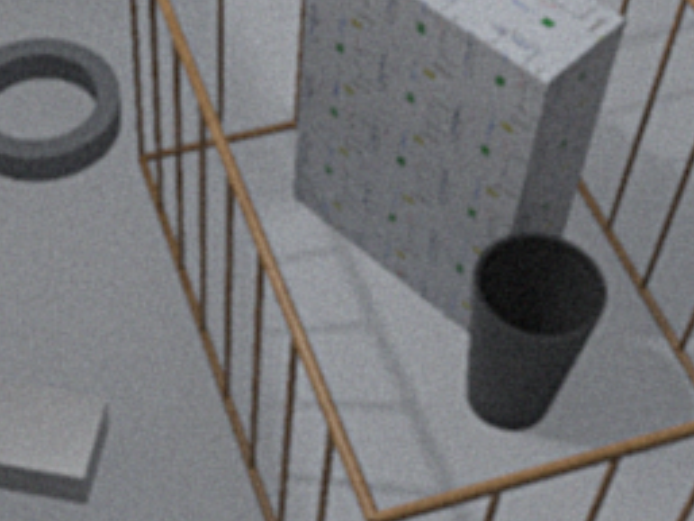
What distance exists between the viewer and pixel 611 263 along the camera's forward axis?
918mm

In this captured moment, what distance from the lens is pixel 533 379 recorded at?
2.575 ft

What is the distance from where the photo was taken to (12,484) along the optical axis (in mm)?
787

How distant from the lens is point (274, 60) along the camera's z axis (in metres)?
1.003
